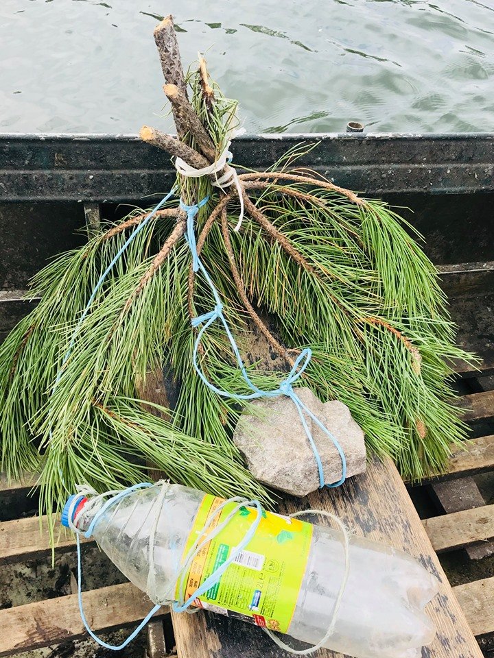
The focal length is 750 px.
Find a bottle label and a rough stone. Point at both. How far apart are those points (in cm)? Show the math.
Bottle label: at (252, 567), depth ≈ 68.1 cm
Rough stone: at (292, 445), depth ≈ 77.1 cm
Difference in the image plane ≈ 10.5 cm
Depth difference = 77.1 - 68.1 = 9.0 cm
Distance = √(difference in the image plane² + depth difference²) = √(10.5² + 9.0²) = 13.8 cm
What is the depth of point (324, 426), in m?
0.80
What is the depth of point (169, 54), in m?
0.69
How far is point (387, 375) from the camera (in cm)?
86.0
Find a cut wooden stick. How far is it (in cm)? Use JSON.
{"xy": [171, 62], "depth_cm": 69.0}
